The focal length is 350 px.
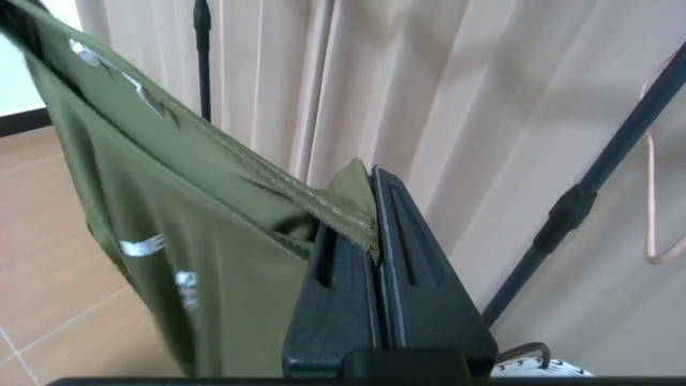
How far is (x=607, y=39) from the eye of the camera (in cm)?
53.1

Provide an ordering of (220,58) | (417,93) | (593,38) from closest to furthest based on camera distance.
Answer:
1. (593,38)
2. (417,93)
3. (220,58)

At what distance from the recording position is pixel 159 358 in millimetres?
879

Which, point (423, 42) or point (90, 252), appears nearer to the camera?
point (423, 42)

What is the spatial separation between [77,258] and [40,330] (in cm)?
22.0

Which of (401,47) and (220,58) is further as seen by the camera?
(220,58)

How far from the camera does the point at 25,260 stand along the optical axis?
1006 mm

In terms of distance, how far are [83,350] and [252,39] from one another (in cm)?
87.4

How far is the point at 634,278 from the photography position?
2.392ft

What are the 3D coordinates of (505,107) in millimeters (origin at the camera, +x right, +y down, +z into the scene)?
(307, -158, 651)

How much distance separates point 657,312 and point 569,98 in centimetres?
52.7

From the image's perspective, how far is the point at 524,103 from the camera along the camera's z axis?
63.2 cm

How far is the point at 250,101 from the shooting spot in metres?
0.962

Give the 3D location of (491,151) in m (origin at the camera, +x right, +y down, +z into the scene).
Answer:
(0.304, -0.082, 0.707)

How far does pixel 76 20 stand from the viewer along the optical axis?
116.4 centimetres

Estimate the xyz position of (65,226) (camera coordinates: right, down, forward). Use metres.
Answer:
(-0.879, 0.110, 1.105)

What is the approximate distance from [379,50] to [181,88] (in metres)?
0.676

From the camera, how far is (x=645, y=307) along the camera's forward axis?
75.0 cm

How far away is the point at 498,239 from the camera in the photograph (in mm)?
814

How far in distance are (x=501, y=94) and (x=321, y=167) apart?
1.591 feet

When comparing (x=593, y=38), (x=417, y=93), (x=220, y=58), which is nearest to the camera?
(x=593, y=38)

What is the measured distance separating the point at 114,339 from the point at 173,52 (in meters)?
0.800

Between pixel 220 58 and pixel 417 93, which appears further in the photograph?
pixel 220 58
